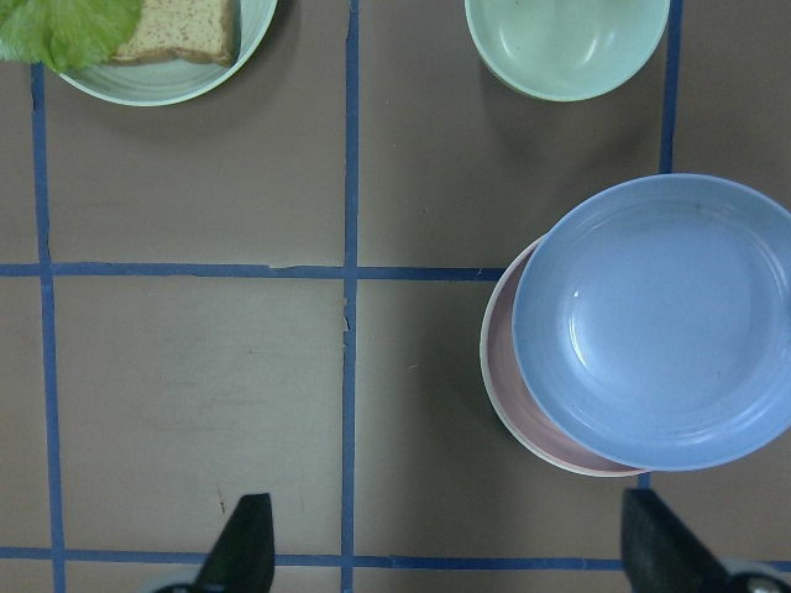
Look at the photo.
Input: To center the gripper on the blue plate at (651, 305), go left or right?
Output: right
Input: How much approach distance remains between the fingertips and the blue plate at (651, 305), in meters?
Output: 0.231 m
